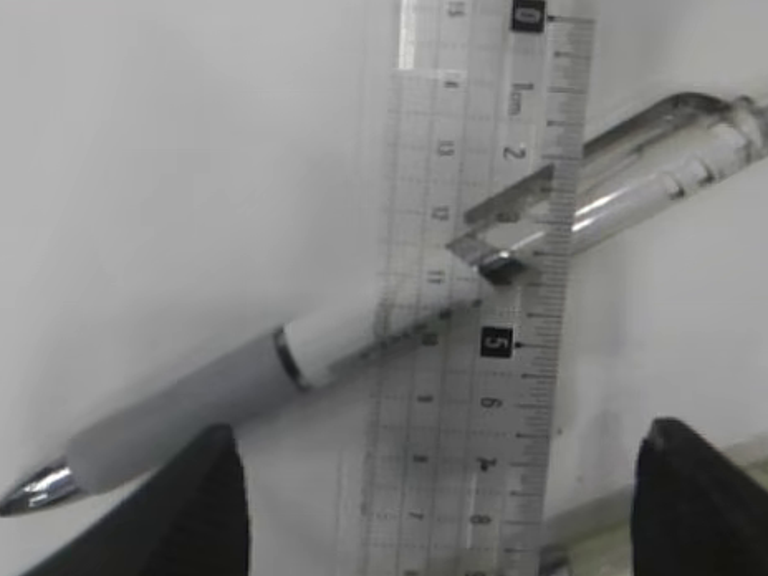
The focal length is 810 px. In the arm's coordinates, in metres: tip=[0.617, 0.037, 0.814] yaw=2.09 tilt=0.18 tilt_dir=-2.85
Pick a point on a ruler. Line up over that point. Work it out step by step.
Ruler: at (492, 57)
Going straight down, the gripper lands at: (431, 398)
Offset right in the image ≈ 0.011 m
Offset up in the image ≈ 0.055 m
Image right, in the arm's axes = (cos(yaw), sin(yaw)) = (cos(2.09), sin(2.09)) = (-0.496, 0.868)
Image up, in the arm's axes = (-sin(yaw), cos(yaw)) = (-0.868, -0.496)
Move = offset right × image right + offset up × image up = 0.011 × (-0.496, 0.868) + 0.055 × (-0.868, -0.496) = (-0.053, -0.018) m
New position = tip + move = (0.617, 0.037) + (-0.053, -0.018) = (0.564, 0.019) m
Length of the move = √((-0.053)² + (-0.018)²) = 0.056 m
Lined up to begin with (within 0.02 m)? 0.056 ≥ 0.02, so no
